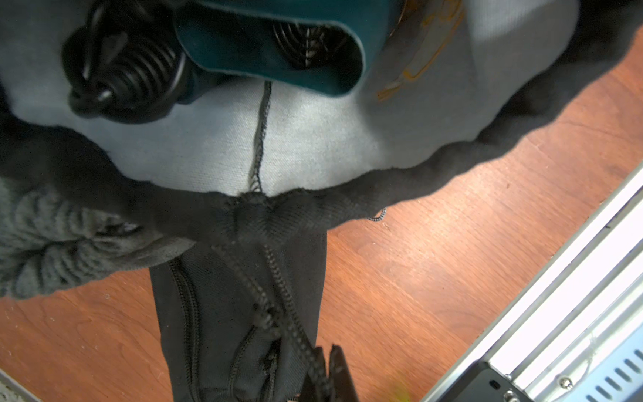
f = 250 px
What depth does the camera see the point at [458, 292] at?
221 mm
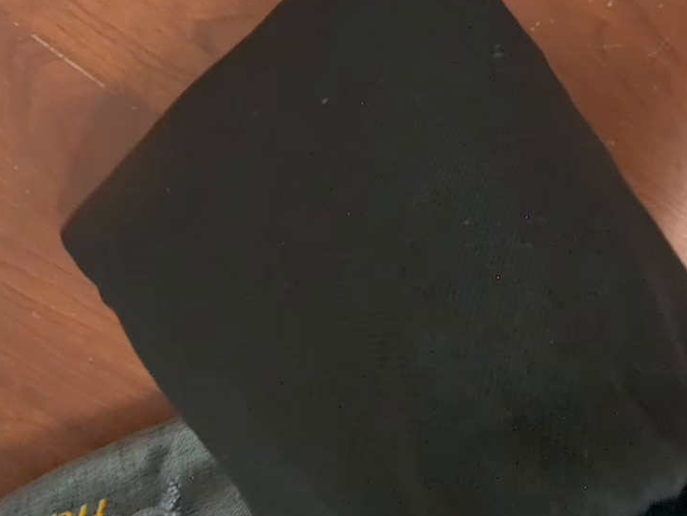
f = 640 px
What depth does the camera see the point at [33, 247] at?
325 mm
